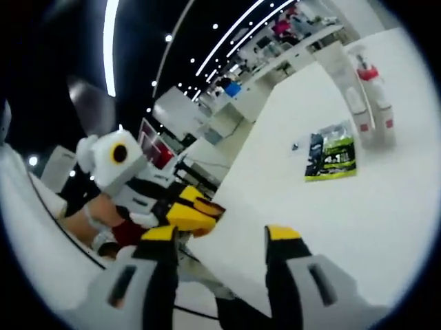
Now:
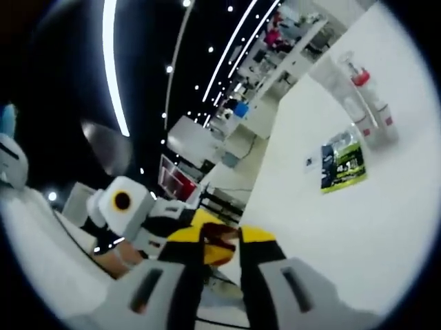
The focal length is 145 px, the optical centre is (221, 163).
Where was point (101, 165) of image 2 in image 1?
[83, 127]
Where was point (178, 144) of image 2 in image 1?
[164, 114]
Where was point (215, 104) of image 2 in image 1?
[207, 81]
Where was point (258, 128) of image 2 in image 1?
[246, 110]
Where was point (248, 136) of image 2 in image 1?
[235, 116]
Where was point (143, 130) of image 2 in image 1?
[131, 96]
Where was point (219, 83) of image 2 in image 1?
[216, 60]
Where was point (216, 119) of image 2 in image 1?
[206, 95]
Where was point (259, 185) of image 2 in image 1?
[238, 163]
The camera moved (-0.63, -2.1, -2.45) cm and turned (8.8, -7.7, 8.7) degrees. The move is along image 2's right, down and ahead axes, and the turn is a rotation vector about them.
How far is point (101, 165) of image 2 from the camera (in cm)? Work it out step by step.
In image 1: (83, 127)
Lens distortion: too large to triangulate
Depth ≈ 76.2 cm
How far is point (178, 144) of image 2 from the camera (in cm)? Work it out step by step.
In image 1: (164, 114)
Lens distortion: too large to triangulate
Depth ≈ 473.0 cm
